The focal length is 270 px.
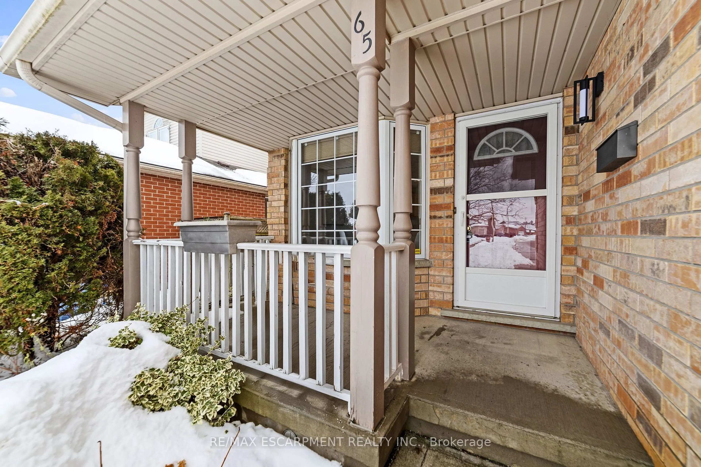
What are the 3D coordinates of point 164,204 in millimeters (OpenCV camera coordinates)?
(-3763, -595, 5543)

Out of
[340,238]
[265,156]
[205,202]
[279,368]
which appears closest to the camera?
[279,368]

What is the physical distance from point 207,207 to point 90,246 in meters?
3.99

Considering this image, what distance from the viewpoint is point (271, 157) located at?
14.9 feet

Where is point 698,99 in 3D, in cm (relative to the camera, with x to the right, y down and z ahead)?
(126, -49, 99)

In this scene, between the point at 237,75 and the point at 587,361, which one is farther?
the point at 237,75

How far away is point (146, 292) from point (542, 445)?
3.39 metres

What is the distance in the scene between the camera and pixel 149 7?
1790 millimetres

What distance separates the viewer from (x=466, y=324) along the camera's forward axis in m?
2.97

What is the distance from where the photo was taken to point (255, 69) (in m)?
2.40

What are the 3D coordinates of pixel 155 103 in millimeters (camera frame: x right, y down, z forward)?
(-2123, -1418, 2980)

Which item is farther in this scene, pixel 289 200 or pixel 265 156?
pixel 265 156

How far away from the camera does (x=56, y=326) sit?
2469 millimetres

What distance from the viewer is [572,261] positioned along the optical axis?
2625 mm

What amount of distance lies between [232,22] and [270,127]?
1777mm

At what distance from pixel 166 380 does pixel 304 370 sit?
0.88 m

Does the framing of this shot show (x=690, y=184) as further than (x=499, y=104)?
No

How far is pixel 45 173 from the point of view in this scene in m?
2.43

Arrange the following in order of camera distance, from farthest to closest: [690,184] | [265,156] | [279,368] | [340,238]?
[265,156], [340,238], [279,368], [690,184]

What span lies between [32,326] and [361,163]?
2969 mm

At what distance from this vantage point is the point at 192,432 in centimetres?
158

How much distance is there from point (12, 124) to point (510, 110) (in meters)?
8.31

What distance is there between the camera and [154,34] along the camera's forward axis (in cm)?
203
